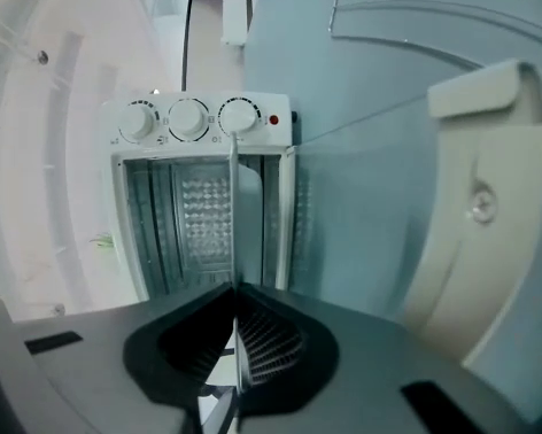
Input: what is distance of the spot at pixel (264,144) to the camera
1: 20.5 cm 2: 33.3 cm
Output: 1: 20.5 cm
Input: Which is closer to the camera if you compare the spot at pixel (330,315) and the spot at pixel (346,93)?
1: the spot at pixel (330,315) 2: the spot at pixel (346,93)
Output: 1: the spot at pixel (330,315)
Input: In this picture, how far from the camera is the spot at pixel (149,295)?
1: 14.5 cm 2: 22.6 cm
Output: 2: 22.6 cm
